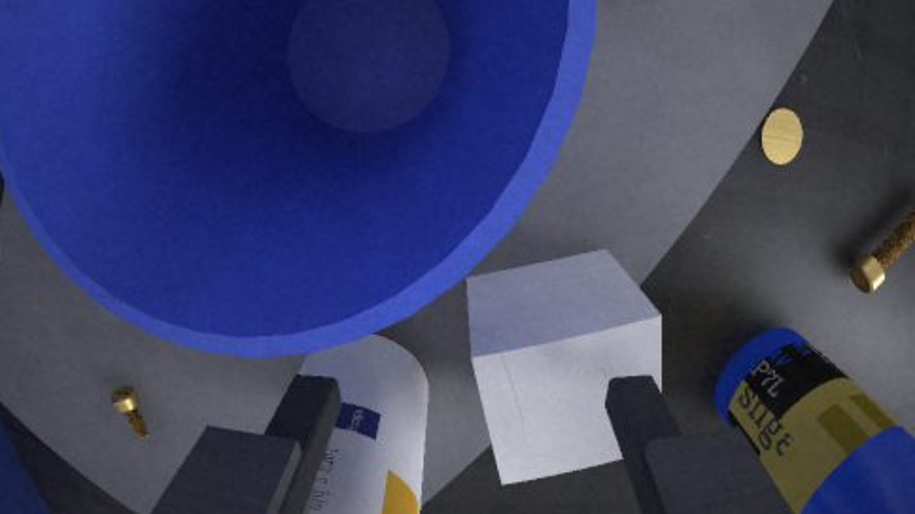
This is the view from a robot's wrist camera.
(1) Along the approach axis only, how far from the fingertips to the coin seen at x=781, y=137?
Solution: 6.4 cm
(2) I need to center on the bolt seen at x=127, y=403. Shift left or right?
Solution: left
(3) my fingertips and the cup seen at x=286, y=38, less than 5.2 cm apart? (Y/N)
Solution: N
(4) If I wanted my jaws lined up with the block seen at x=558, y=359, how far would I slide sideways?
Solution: right 2.3 cm
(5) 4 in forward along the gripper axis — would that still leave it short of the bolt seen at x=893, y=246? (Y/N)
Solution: N
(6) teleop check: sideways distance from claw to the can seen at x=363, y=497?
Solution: left 2.7 cm
